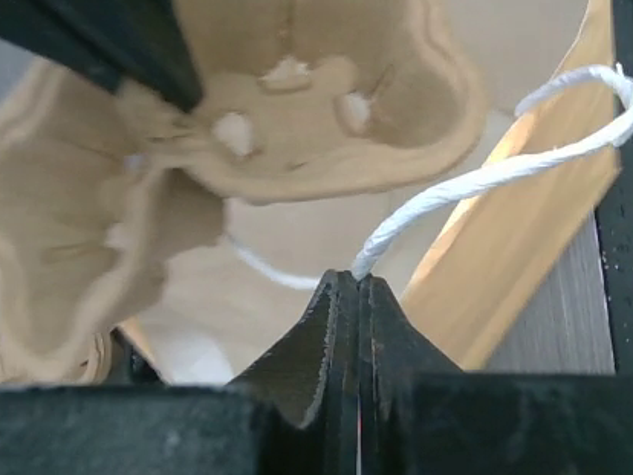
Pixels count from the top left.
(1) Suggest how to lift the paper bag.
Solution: By its twisted handles, gently.
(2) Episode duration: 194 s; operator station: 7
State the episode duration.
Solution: 194 s
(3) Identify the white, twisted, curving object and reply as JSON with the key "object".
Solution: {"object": "bag handle"}
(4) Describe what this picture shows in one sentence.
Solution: A dark gripper is closed near a white twisted cord handle on a brown paper bag, with a molded tan cup carrier close to the camera.
(5) From the camera's point of view, which is nearer: point (618, 22) or the carrier seen at (308, 72)?
Solution: the carrier seen at (308, 72)
